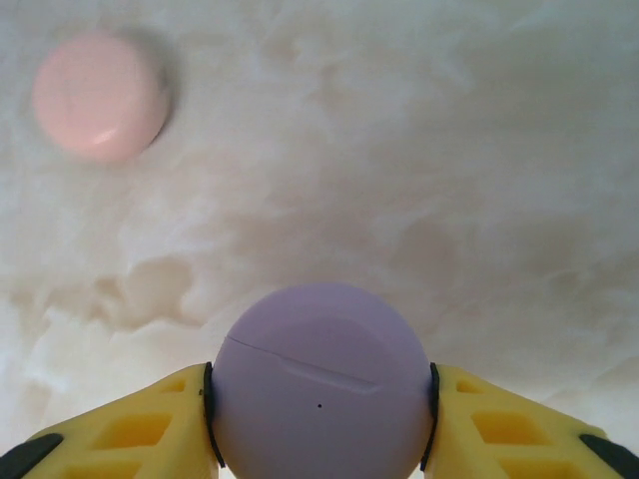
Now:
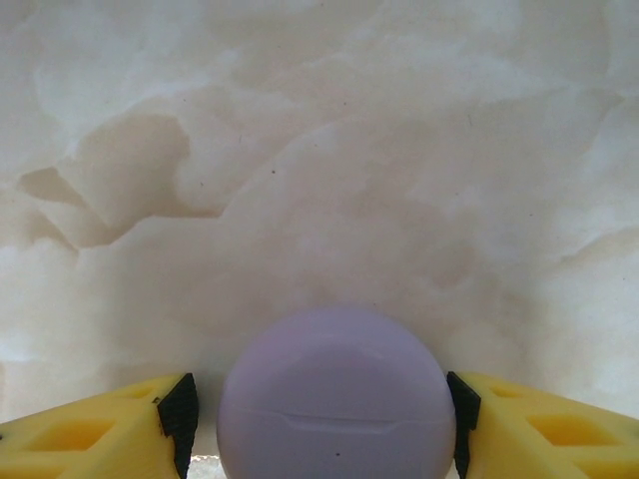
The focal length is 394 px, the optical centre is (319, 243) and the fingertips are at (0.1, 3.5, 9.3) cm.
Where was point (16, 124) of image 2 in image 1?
[103, 249]
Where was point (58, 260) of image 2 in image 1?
[101, 335]
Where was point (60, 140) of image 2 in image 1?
[123, 262]
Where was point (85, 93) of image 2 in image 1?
[144, 240]
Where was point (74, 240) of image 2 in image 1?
[113, 325]
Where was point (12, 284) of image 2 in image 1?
[71, 344]
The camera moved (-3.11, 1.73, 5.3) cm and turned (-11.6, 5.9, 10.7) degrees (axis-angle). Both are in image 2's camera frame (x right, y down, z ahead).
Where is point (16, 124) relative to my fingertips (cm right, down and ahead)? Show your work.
Same point in image 1: (103, 249)
Lens distortion: small
With the camera's turn undone = (103, 249) rotated by (11.6, -5.9, -10.7) degrees = (43, 214)
Parallax in y = 214 − 124 = 90 px
Pixels from centre = 214 − 243 = -29 px
Depth = (focal length × move down − pixels from centre × move ahead) ÷ parallax = (394 × 1.73 − (-29) × 5.3) ÷ 90 = (681.62 − (-153.7)) ÷ 90 = 835.32 ÷ 90 = 9.3 cm
Right of the camera ≈ -7.3 cm
Down from the camera ≈ -2.9 cm
Offset = (right, down, depth) − fingertips = (-7.3, -2.9, 9.3) − (0.1, 3.5, 9.3) = (-7.4, -6.4, 0.0) cm
Is that point where the fingertips would close? no
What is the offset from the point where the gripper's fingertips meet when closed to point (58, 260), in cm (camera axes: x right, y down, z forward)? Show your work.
Same point in image 1: (101, 335)
Lens distortion: too large to triangulate
Depth ≈ 9.1 cm
Right of the camera = (x − centre x) × depth ÷ focal length = (58 − 319) × 9.1 ÷ 394 = -6.0 cm
Down from the camera = (y − centre y) × depth ÷ focal length = (260 − 243) × 9.1 ÷ 394 = 0.4 cm
Offset = (right, down, depth) − fingertips = (-6.0, 0.4, 9.1) − (0.1, 3.5, 9.3) = (-6.1, -3.1, -0.2) cm
Is that point where the fingertips would close? no
